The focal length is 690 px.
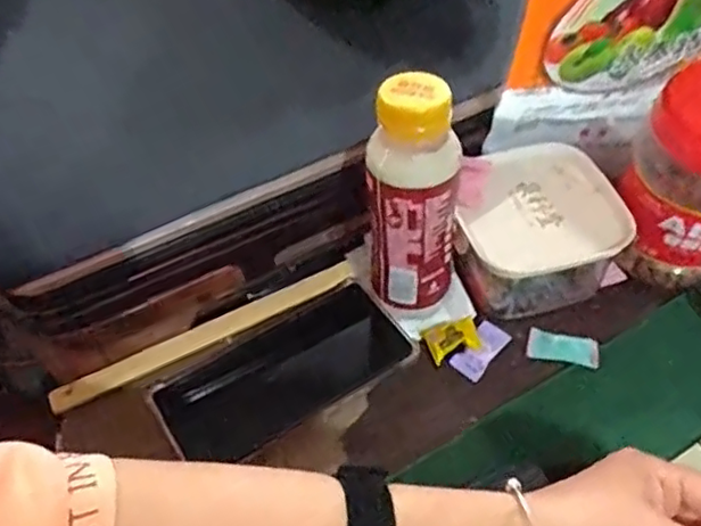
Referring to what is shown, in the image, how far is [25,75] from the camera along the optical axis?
50.9cm

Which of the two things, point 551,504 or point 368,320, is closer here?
point 551,504

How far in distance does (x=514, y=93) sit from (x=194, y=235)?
0.227 meters

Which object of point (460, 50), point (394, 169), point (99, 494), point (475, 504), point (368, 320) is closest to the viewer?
point (99, 494)

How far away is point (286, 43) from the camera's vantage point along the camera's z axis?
0.585 metres

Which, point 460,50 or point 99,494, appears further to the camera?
point 460,50

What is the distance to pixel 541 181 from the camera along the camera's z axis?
0.485m

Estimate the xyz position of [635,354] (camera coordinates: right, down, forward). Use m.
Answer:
(0.194, 0.062, 0.466)

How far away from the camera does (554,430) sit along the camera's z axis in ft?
1.438

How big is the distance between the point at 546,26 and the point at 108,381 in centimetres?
35.6

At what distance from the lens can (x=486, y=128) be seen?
0.484m

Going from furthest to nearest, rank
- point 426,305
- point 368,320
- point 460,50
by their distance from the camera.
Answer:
1. point 460,50
2. point 368,320
3. point 426,305

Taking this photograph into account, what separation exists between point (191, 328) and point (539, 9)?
1.000 feet

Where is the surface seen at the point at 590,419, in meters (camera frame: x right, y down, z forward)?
(0.154, 0.100, 0.440)

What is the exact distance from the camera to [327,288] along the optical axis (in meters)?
0.507

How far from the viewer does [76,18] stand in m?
0.524

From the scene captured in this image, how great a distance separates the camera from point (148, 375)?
0.462m

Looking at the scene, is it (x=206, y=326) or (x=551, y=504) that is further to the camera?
(x=206, y=326)

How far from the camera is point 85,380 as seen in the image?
1.477 feet

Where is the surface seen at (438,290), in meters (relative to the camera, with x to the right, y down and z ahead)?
(0.061, 0.019, 0.472)

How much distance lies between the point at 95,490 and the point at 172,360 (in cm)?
22.7

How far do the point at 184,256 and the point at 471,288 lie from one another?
0.196 m

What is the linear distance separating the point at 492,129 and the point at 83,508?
0.356 meters
